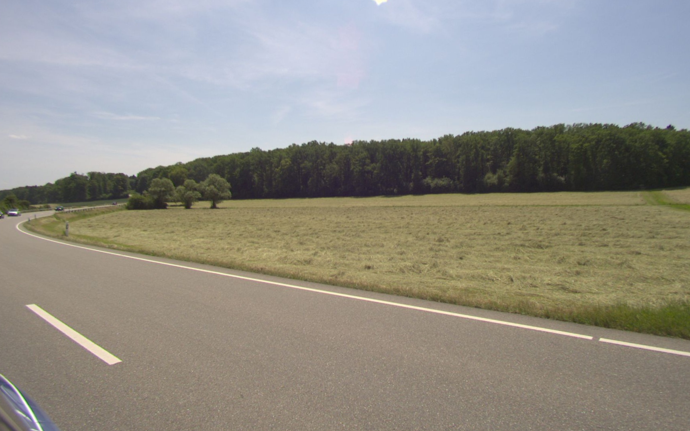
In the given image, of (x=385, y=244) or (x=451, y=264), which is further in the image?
(x=385, y=244)

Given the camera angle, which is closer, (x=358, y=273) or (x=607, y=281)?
(x=607, y=281)

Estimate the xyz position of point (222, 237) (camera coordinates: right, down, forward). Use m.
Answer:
(-10.44, 1.85, 34.18)

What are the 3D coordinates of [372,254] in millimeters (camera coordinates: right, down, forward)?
(1401, 1900, 20219)

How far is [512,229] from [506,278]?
21.8m

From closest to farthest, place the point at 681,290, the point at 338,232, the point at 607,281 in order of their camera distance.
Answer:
the point at 681,290, the point at 607,281, the point at 338,232

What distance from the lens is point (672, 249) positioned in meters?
17.7

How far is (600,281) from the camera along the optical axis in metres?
11.4

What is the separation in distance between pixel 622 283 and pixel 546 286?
6.32 feet

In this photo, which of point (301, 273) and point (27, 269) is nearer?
point (27, 269)

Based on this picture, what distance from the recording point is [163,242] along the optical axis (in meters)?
31.3

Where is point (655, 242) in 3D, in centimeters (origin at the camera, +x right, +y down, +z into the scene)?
(1579, 135, 2046)

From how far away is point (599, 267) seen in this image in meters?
14.3

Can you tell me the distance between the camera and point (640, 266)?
1364 cm

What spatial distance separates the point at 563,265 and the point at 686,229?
62.3 feet

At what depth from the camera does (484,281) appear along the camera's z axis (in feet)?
41.8

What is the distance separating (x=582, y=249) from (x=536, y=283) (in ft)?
32.2

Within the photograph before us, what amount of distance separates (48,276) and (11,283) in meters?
1.10

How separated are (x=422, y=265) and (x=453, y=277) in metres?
1.94

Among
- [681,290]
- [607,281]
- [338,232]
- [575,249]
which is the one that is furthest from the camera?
[338,232]

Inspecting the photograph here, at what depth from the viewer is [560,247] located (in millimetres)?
20462

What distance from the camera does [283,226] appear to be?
4613cm

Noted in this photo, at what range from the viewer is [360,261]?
59.3ft
